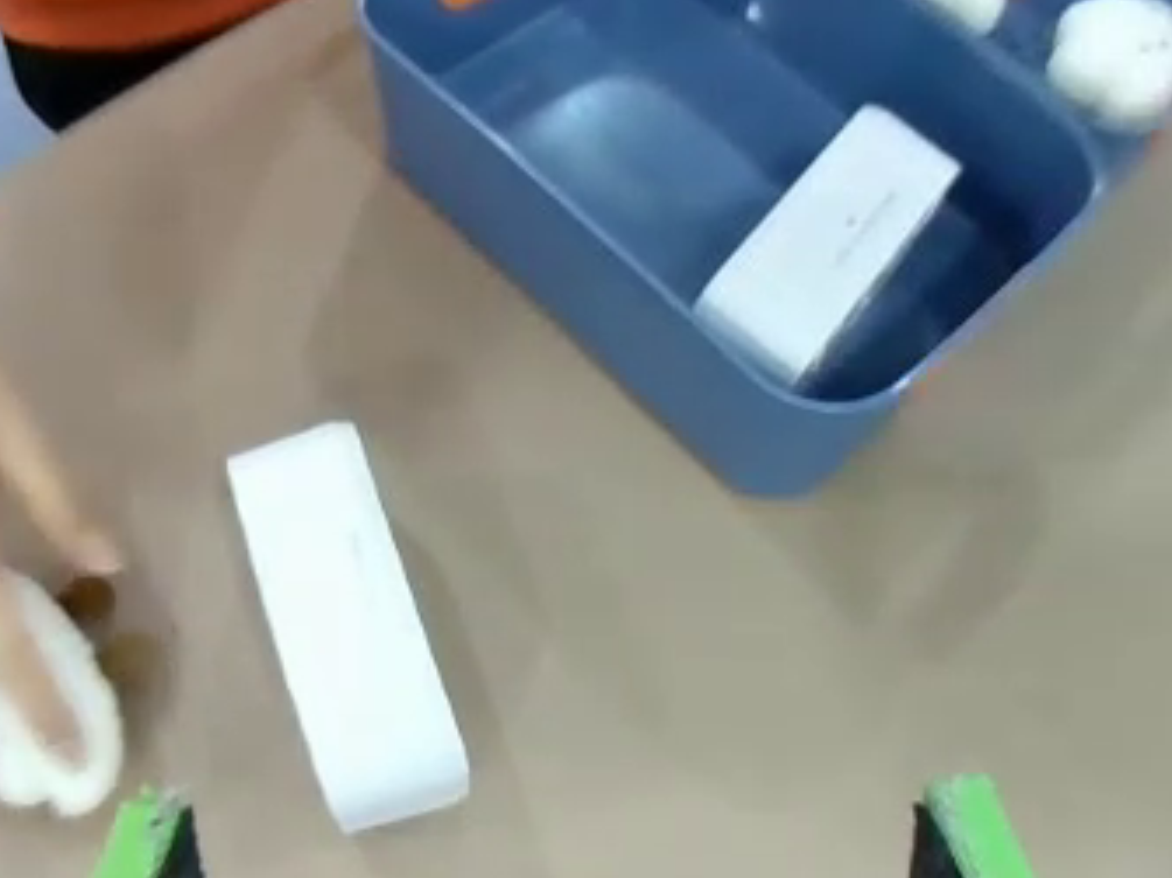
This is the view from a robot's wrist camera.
**Question:** Judging by the image, how wide do you think the white brick at <348, 627> is? (Unit: centimeters) No need to be exact. Return JSON.
**Answer:** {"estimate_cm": 5}

**Question:** Give me a length estimate for the white brick at <348, 627>. (Unit: centimeters) No need to be exact. Return JSON.
**Answer:** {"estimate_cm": 14}

**Question:** How far is the white brick at <348, 627> from where the picture was taken? (Unit: centimeters) No need to be exact. Return JSON.
**Answer:** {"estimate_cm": 41}

